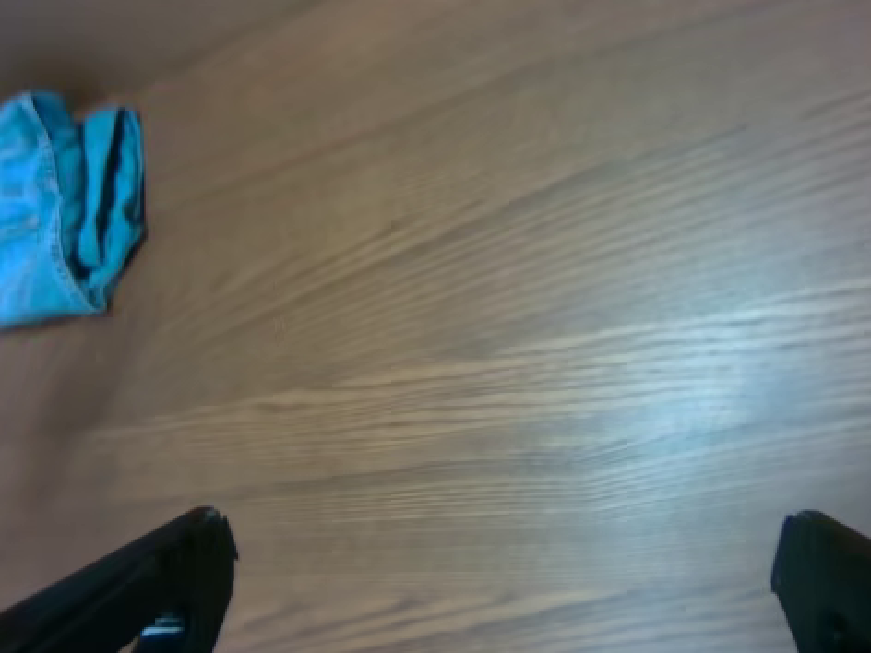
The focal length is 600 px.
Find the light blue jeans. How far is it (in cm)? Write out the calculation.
Location: (35, 178)
Edge pixels: (31, 93), (31, 321)
Span in pixels = 321 − 93 = 228 px
Physical span ≈ 22.8 cm
Depth = focal length × physical span / span in pixels = 600 × 22.8 / 228 = 60.0 cm
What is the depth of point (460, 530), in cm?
41.8
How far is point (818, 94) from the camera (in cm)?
38.1
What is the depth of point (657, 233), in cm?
40.5
